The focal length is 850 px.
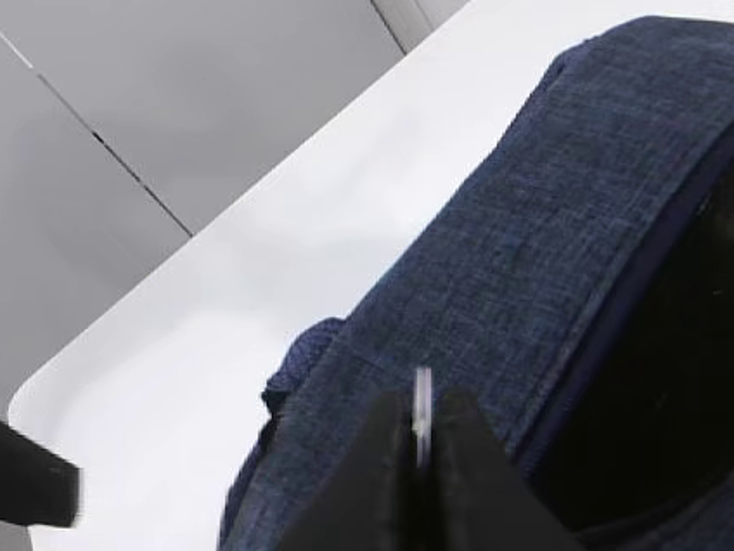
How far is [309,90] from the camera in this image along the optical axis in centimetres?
117.8

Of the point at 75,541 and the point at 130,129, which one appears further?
the point at 130,129

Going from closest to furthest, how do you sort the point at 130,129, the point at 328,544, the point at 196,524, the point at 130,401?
the point at 328,544 → the point at 196,524 → the point at 130,401 → the point at 130,129

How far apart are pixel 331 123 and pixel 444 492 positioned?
0.72 m

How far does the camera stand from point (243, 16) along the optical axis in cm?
110.0

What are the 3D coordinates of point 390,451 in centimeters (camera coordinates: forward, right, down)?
(9.9, 0.3, 2.1)

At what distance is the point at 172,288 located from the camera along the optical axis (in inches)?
29.26

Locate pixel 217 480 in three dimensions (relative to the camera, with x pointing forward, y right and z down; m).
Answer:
(0.524, -0.090, 0.124)

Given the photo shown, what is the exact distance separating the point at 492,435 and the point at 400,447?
0.47 inches

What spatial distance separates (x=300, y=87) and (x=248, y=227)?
0.48 metres

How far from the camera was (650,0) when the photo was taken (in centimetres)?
62.4

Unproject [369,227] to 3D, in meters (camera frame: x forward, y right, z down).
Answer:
(0.628, 0.002, -0.035)

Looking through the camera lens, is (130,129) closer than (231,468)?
No

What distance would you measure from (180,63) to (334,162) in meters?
0.44

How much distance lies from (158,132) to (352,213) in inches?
21.04

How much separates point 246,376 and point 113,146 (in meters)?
0.60

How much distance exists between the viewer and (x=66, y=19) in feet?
3.31

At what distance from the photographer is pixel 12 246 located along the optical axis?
1081 millimetres

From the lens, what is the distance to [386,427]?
0.11m

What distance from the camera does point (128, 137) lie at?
1.09m

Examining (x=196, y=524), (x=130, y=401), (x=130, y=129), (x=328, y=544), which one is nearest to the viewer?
(x=328, y=544)

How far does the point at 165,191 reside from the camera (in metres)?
1.14

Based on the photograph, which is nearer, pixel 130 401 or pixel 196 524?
pixel 196 524
